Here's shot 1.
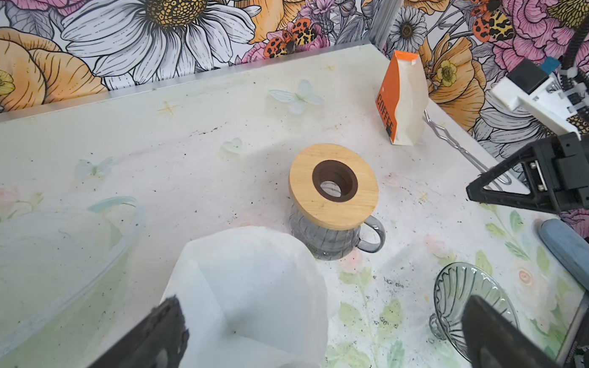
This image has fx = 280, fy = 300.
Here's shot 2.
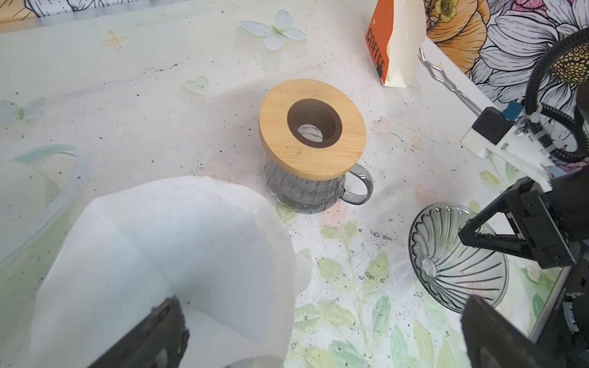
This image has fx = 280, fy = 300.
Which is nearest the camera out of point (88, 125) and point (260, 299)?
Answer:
point (260, 299)
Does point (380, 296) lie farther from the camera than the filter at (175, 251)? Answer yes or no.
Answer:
yes
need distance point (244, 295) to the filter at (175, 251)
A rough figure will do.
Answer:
50 mm
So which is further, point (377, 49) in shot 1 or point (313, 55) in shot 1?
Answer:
point (377, 49) in shot 1
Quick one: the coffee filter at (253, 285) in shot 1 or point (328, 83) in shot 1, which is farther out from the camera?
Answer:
point (328, 83) in shot 1
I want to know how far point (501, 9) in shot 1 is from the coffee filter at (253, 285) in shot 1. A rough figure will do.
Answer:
718 mm
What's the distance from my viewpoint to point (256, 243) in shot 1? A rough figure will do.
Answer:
225 mm
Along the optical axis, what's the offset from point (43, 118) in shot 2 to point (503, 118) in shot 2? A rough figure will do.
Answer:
-104 mm
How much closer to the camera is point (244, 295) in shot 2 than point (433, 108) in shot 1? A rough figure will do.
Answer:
496 mm
